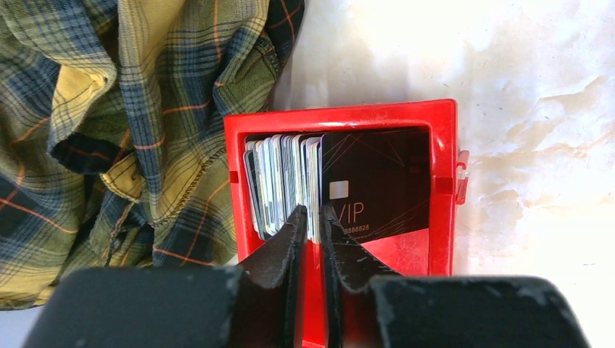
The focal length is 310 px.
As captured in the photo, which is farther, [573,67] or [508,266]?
[508,266]

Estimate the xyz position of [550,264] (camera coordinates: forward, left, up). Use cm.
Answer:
(18.2, -13.9, -5.3)

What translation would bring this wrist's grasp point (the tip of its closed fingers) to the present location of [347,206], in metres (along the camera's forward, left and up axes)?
(-0.006, -0.016, 0.004)

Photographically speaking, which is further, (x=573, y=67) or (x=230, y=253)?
(x=230, y=253)

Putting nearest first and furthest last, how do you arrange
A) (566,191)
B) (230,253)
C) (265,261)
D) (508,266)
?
(265,261), (566,191), (508,266), (230,253)

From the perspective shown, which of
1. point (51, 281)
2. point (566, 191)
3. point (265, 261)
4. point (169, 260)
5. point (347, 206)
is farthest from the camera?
point (169, 260)

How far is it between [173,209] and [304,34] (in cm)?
15.8

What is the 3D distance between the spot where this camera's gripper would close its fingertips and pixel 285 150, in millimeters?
34

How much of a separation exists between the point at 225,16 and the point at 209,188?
13.2 cm

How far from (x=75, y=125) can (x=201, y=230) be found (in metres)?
0.129

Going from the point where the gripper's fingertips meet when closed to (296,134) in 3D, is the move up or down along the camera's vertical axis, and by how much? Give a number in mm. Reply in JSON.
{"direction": "up", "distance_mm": 40}

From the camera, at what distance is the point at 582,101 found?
0.163 meters

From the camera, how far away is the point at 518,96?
0.573ft

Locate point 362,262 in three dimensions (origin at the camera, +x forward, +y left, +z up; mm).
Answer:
(83, -13, -23)

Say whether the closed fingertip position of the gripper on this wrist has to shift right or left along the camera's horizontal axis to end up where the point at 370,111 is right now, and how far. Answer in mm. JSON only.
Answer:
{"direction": "right", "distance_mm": 25}

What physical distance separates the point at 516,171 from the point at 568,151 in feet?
0.087

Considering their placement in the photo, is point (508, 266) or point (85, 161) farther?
point (508, 266)

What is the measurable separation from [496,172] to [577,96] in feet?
0.181

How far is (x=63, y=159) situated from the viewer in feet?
0.510

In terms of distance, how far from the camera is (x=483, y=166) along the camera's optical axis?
18.9 centimetres

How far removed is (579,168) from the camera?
168 millimetres

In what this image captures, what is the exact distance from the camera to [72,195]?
212 mm

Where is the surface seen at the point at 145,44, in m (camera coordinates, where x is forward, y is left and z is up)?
(0.144, 0.078, 0.060)

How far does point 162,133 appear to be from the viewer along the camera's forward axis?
7.04 inches

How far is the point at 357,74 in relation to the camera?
8.46 inches

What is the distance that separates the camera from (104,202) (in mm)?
209

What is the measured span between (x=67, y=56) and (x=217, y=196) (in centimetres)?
14.7
